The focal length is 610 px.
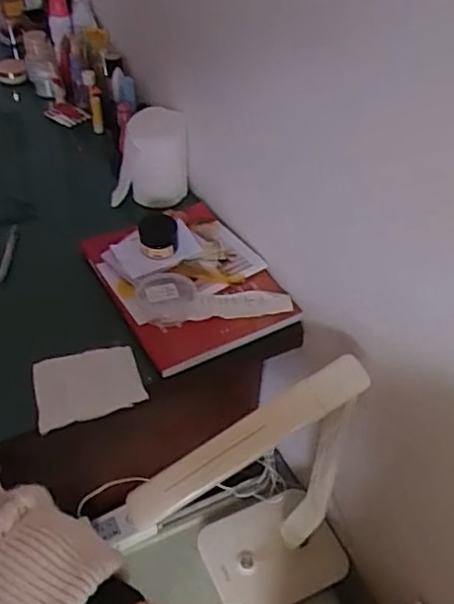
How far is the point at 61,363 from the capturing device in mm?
750

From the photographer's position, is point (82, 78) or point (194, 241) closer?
point (194, 241)

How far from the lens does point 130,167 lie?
931 millimetres

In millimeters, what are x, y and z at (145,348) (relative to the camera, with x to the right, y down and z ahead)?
(-104, 60, 777)

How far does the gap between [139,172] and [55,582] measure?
70.1 cm

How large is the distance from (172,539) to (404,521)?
1.175 ft

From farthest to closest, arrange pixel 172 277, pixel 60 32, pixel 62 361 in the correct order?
pixel 60 32
pixel 172 277
pixel 62 361

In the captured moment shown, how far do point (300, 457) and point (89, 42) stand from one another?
0.848 metres

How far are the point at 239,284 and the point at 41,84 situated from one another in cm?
63.9

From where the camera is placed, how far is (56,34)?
1.181 m

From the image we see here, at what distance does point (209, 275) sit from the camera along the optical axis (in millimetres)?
855

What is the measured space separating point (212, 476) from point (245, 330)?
0.195m

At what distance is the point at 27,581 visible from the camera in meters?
0.343

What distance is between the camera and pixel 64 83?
3.909 ft

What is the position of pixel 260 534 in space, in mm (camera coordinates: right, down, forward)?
(52, 357, 941)

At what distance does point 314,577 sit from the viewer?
0.917 m

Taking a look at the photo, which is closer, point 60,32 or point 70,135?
point 60,32

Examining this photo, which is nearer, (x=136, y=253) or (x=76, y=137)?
(x=136, y=253)

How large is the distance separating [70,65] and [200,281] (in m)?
0.606

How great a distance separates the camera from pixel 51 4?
1139 mm

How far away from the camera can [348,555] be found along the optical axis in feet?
2.973

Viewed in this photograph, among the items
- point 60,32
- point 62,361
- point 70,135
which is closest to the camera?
point 62,361

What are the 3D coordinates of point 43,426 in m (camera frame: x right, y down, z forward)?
(-0.211, 0.144, 0.692)
